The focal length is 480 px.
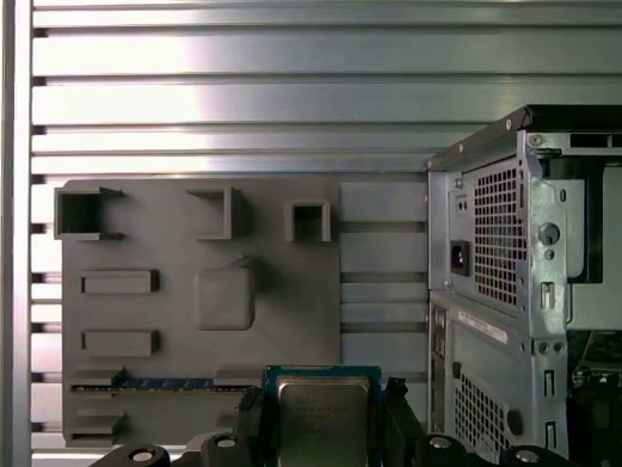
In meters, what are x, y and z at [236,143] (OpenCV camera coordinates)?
(-0.060, -0.072, 0.377)

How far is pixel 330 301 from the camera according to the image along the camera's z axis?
0.373 meters

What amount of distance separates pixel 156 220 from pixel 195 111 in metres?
0.093

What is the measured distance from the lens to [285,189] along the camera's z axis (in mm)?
372

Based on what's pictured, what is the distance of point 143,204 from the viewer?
36.9 centimetres

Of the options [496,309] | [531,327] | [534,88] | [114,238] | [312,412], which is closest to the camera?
[312,412]

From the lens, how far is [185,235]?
0.369 m

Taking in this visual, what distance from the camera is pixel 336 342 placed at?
0.374 metres

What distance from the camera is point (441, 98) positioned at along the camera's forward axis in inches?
14.95

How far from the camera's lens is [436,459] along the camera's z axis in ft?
0.339

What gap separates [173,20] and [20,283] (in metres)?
0.247

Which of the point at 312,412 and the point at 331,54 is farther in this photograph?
the point at 331,54

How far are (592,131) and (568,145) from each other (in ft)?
0.041

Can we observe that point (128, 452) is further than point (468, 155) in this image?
No

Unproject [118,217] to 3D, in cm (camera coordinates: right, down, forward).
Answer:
(-15.2, -1.2, 36.9)

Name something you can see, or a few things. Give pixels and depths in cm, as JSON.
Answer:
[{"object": "cpu", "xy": [321, 422], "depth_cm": 15.1}]

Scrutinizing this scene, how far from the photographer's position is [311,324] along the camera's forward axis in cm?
37.3

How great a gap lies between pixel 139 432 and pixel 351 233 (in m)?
0.229
